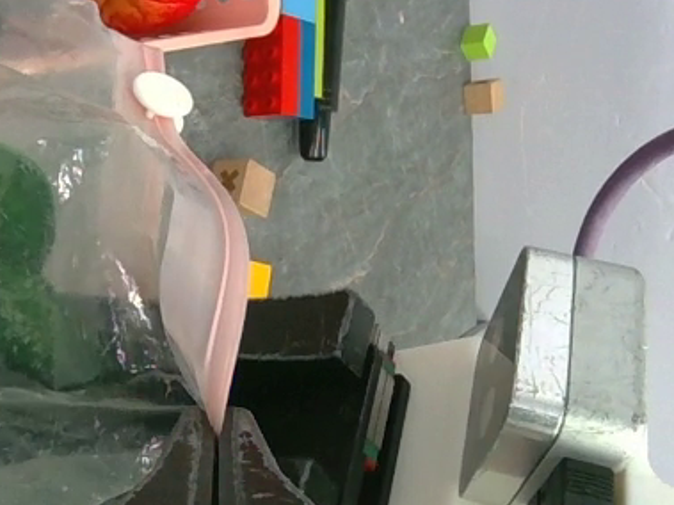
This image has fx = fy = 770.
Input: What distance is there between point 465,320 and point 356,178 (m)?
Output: About 0.285 m, straight-line.
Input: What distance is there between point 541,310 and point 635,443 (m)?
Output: About 0.029 m, straight-line.
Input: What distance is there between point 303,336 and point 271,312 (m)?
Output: About 0.014 m, straight-line.
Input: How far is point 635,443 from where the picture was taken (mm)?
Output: 143 mm, roughly.
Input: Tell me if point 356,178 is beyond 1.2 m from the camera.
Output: No.
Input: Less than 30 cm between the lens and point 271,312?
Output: Yes.
